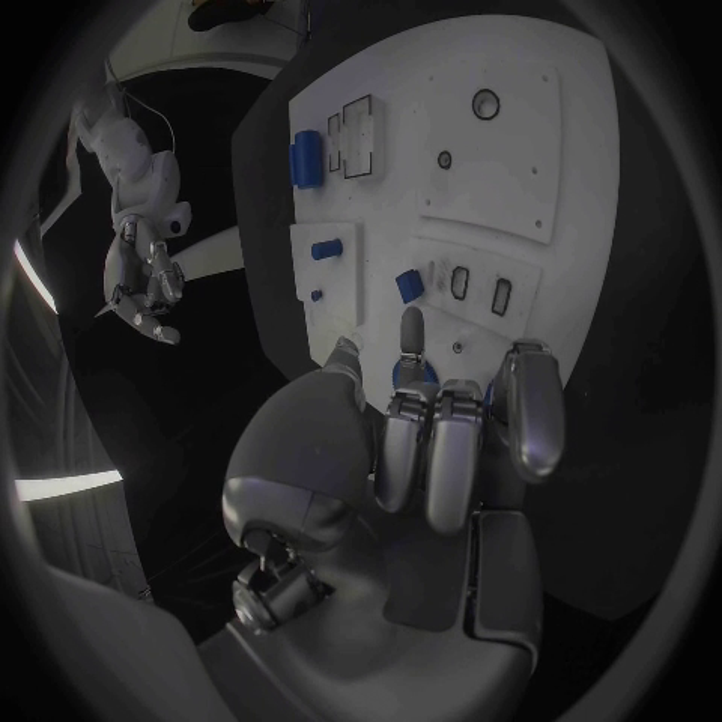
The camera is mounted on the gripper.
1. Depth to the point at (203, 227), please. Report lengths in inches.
~40.3 in
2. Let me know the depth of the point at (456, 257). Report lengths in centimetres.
~15.5 cm
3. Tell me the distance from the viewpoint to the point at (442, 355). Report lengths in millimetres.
~211 mm
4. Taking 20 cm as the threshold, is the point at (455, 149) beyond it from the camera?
no
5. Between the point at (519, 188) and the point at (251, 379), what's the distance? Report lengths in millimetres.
~1889 mm
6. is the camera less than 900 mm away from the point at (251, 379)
no
